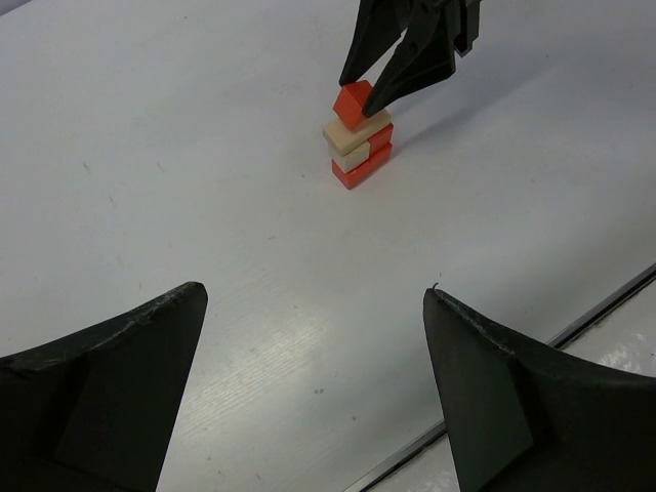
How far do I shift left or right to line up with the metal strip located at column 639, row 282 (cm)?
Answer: Something like 31.3 centimeters to the right.
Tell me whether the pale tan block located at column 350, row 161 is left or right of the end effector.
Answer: My answer: right.
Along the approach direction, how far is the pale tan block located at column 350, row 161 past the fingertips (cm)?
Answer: Around 22.9 centimeters to go.
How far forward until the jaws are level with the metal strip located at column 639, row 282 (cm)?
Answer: Close to 14.7 centimeters.
